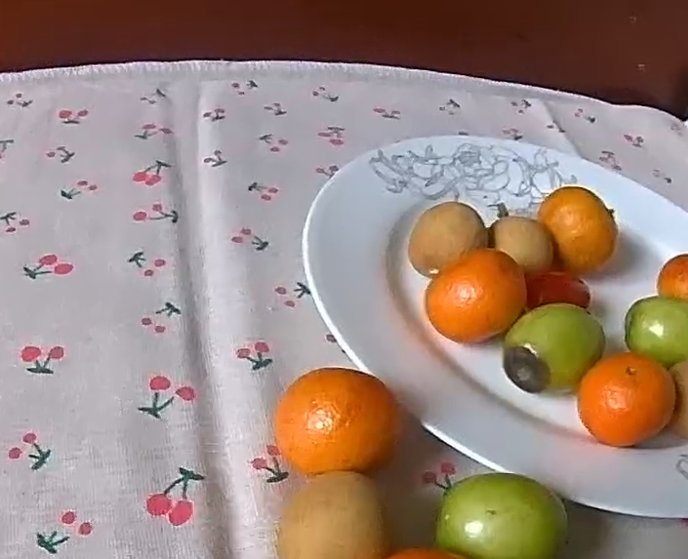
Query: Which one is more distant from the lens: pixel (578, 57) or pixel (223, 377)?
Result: pixel (578, 57)
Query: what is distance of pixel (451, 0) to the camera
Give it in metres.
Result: about 0.372 m
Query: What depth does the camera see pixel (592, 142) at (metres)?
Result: about 0.386 m
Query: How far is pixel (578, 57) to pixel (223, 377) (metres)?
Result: about 0.308 m
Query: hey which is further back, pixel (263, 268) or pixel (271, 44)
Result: pixel (271, 44)
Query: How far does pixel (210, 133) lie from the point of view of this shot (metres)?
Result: about 0.320 m
